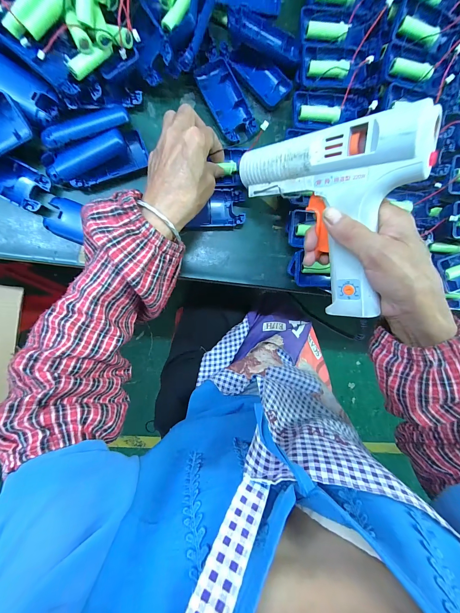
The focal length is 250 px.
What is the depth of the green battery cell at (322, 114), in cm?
29.3
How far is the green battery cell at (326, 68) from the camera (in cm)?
29.1
